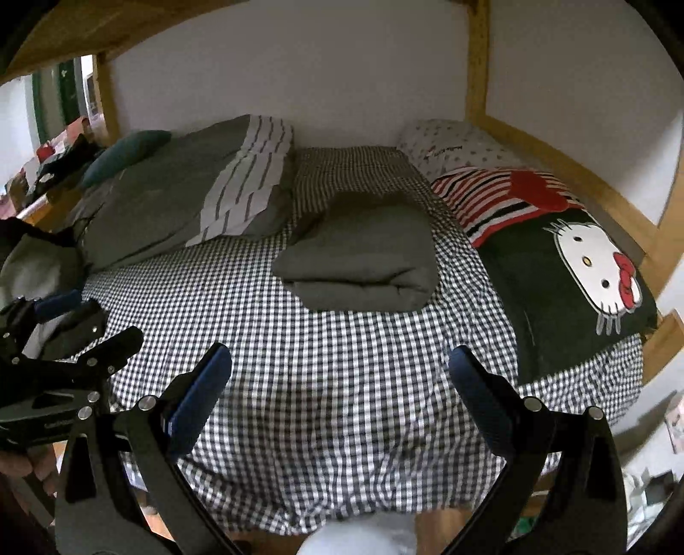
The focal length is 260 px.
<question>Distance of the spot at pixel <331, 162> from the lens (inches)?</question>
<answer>38.9</answer>
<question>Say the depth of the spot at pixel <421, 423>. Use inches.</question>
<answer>12.2</answer>
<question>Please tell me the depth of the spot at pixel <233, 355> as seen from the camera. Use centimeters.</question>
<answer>39.9</answer>
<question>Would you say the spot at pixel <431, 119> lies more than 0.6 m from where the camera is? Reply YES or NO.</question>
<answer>YES.</answer>
